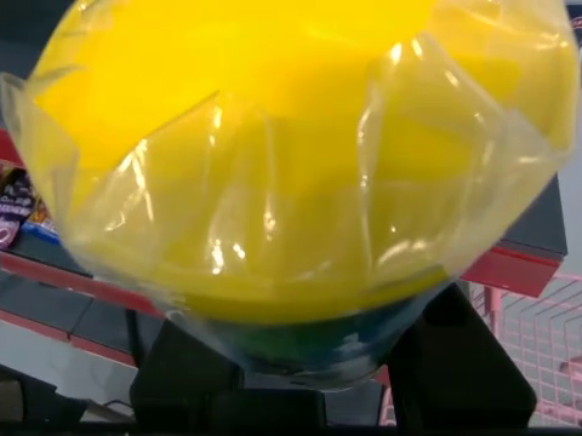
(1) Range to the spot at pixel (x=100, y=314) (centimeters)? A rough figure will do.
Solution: Approximately 113 cm.
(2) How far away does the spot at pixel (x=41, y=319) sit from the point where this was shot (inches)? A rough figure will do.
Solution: Approximately 44 in.
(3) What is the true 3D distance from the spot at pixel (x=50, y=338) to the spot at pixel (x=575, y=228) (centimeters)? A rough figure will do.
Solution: Approximately 182 cm.
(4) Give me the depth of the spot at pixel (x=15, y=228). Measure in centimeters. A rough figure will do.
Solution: Approximately 82 cm.
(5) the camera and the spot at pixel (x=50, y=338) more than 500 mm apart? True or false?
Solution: True.
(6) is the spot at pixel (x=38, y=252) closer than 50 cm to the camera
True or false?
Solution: False.
